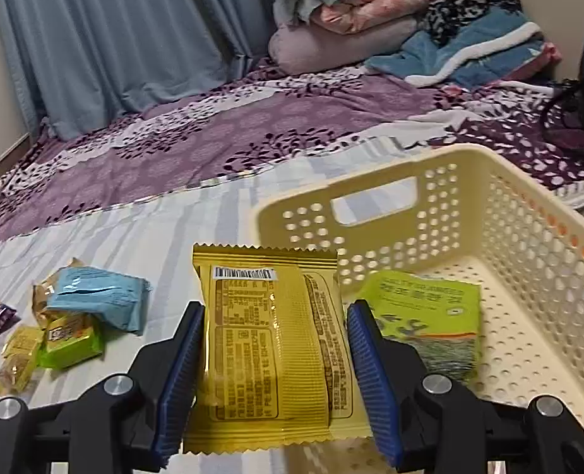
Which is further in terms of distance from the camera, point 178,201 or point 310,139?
point 310,139

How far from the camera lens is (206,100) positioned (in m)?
1.381

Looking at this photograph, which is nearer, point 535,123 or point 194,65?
point 535,123

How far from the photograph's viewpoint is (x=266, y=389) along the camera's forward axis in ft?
0.326

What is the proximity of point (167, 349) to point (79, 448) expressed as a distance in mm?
40

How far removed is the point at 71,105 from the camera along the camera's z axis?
1.428 m

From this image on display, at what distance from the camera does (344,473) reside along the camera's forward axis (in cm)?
20.4

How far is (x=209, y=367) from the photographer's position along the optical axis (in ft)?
0.333

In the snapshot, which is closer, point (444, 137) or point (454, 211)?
point (454, 211)

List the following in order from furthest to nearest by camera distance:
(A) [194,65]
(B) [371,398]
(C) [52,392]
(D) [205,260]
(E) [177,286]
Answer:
(A) [194,65], (E) [177,286], (C) [52,392], (D) [205,260], (B) [371,398]

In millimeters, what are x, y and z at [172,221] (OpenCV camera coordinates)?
(-178, -21, 562)

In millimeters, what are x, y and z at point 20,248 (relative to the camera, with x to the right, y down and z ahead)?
(-618, 38, 733)

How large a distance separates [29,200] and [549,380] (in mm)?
1305

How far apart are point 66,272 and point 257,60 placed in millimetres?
1413

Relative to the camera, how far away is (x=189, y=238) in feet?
1.616

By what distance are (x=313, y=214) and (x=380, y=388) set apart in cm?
21.5

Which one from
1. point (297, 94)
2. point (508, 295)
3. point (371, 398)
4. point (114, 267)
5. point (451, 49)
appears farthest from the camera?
point (297, 94)

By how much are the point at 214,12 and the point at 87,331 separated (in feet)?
4.653

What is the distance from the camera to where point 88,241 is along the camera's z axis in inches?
22.83

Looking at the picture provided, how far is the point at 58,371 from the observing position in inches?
12.75

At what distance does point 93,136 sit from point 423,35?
1.318m

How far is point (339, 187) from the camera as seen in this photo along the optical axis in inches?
11.23

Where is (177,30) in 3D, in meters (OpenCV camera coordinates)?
(-0.461, -0.833, 1.370)
